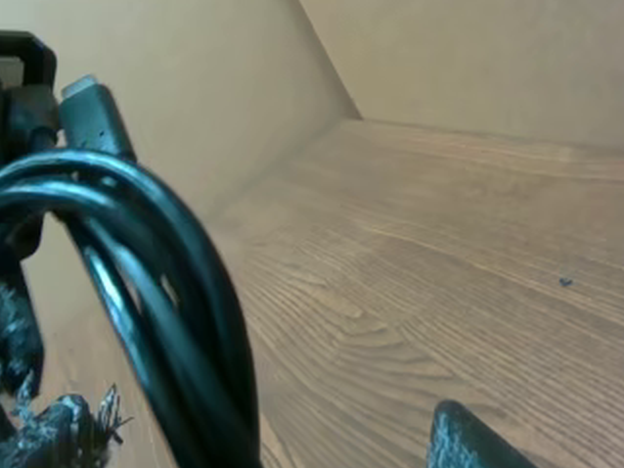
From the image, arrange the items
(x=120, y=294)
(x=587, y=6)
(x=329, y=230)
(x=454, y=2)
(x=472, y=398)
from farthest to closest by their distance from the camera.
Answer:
(x=329, y=230) → (x=454, y=2) → (x=587, y=6) → (x=472, y=398) → (x=120, y=294)

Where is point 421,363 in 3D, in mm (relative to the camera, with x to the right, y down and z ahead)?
(81, 95, 484)

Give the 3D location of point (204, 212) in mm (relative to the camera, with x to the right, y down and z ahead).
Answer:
(-171, -35, 999)

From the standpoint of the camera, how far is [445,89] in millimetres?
746

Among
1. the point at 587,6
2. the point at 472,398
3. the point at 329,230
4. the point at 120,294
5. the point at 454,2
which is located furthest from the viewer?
the point at 329,230

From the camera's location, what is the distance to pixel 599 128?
1.881 feet

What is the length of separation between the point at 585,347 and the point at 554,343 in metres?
0.021

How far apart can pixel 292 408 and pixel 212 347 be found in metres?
0.440

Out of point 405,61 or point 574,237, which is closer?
point 574,237

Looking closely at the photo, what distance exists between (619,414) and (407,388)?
0.145m

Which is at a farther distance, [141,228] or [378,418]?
[378,418]

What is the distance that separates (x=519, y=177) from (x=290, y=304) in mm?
257

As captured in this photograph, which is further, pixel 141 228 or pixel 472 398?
pixel 472 398

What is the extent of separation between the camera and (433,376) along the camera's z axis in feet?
1.533

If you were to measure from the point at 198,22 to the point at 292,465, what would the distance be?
68.7 cm

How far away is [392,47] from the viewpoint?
78.6cm

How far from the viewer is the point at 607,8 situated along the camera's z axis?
19.06 inches

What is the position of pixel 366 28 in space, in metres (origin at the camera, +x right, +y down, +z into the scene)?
(0.070, -0.264, 0.806)

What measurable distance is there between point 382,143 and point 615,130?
1.164 feet

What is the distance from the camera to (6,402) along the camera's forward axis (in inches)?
4.95

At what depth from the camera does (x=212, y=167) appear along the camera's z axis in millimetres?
990

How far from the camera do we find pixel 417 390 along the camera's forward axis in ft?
1.524

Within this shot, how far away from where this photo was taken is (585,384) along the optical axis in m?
0.396
